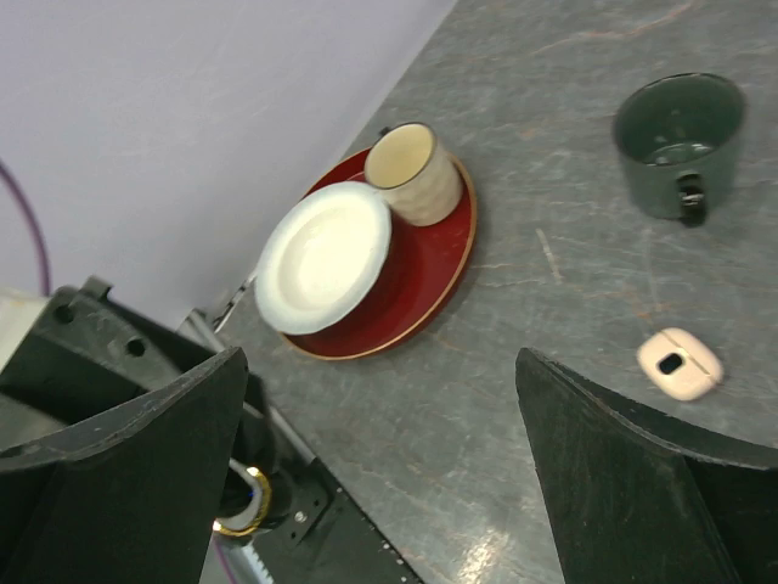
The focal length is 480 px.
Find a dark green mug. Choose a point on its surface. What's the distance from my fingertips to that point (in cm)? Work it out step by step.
Where the fingertips would meet: pixel (380, 359), depth ≈ 14.9 cm
Dark green mug: pixel (676, 128), depth ≈ 41.1 cm
Forward = object depth − fingertip depth = 41.1 − 14.9 = 26.2 cm
Right of the fingertips ≈ 25.5 cm
Down from the fingertips ≈ -16.4 cm
Distance = √(forward² + right² + down²) = √(26.2² + 25.5² + (-16.4)²) = 40.1 cm
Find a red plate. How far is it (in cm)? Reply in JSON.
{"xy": [426, 262], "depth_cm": 54.7}
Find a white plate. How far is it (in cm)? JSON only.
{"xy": [325, 252], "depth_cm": 61.9}
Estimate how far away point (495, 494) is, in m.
0.406
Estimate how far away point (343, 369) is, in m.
0.548
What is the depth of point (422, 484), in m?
0.443
